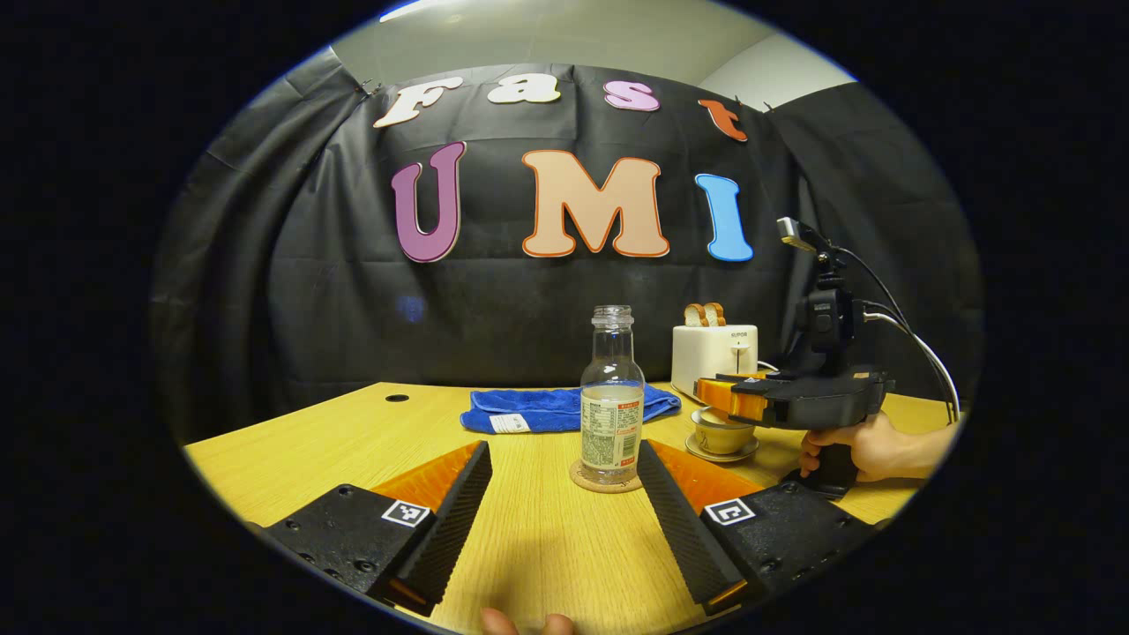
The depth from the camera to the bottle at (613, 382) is 23.1 cm.
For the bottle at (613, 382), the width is 5.4 cm.
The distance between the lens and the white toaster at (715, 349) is 42.7 cm.
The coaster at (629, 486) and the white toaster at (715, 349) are 30.7 cm apart.
